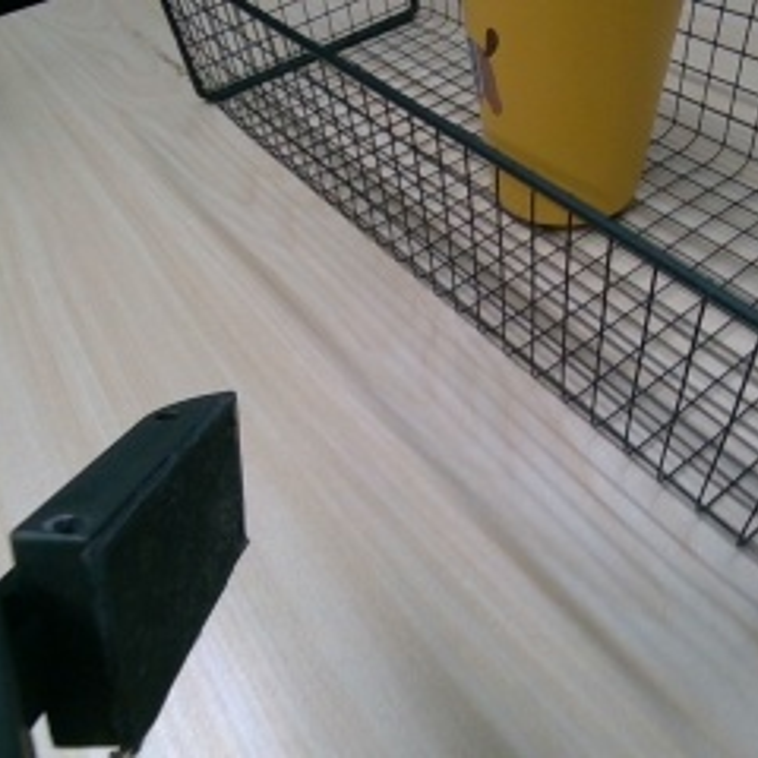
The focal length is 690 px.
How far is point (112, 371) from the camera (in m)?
0.25
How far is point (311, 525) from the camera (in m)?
0.20
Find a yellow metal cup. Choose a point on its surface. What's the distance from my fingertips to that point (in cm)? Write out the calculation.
Where the fingertips would meet: pixel (492, 418), depth ≈ 11.2 cm
Yellow metal cup: pixel (576, 96), depth ≈ 22.4 cm
Ahead = object depth - fingertip depth = 22.4 - 11.2 = 11.2 cm
Right of the fingertips ≈ 3.6 cm
Down from the fingertips ≈ -9.9 cm
Distance = √(ahead² + right² + down²) = √(11.2² + 3.6² + (-9.9)²) = 15.4 cm
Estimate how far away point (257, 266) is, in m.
0.28
